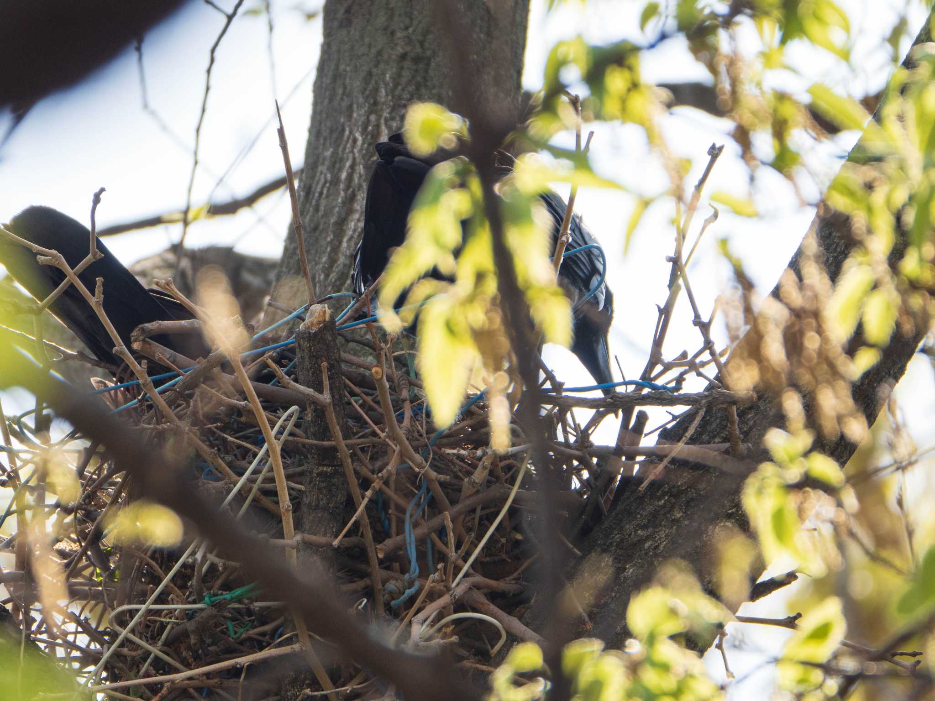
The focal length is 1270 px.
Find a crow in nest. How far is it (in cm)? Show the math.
Pixel: (571, 272)
Edge pixels: (367, 190), (612, 315)
Apparent size = √((612 − 367)² + (315 − 190)²) = 275 px
Actual size ≈ 21.0 cm
Distance from the camera = focal length × actual size / apparent size = 1270 × 21.0 / 275 = 97.0 cm
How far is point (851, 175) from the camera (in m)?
0.65
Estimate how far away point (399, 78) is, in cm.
116.5
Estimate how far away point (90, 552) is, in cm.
85.4
